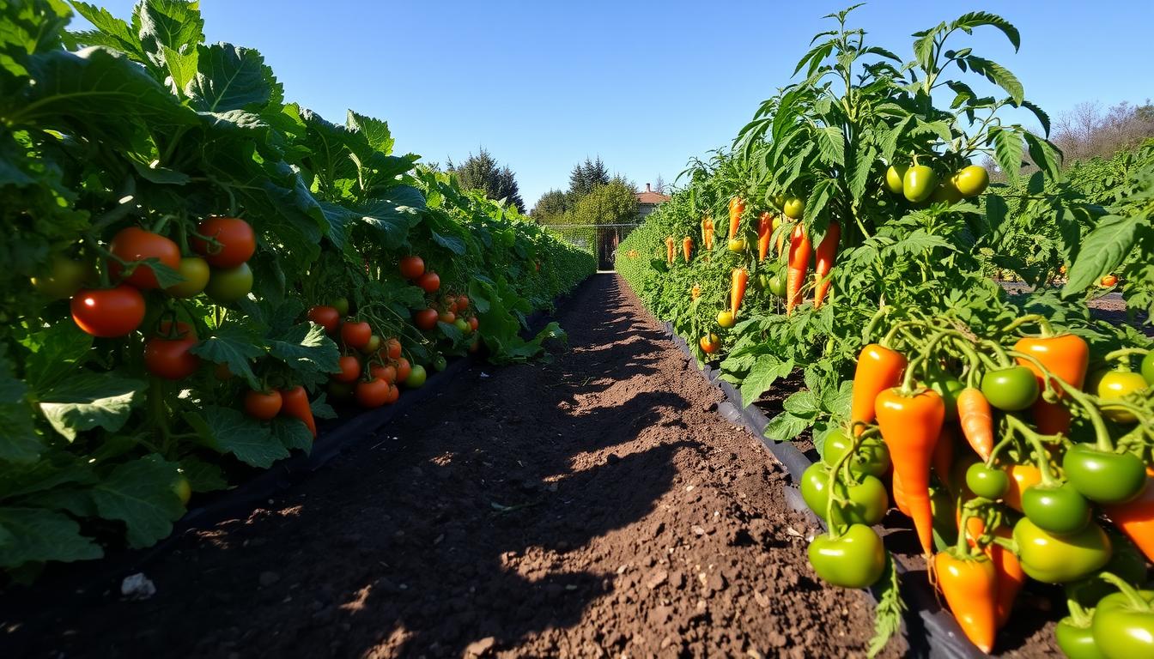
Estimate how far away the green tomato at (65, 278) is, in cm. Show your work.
Opposite edges: (33, 279), (90, 279)
Physical span ≈ 15.6 cm
Apparent span = 90 - 33 = 57 px
Focal length ≈ 510 px
Distance from the camera = focal length · physical span / apparent span = 510 · 15.6 / 57 = 139.6 cm
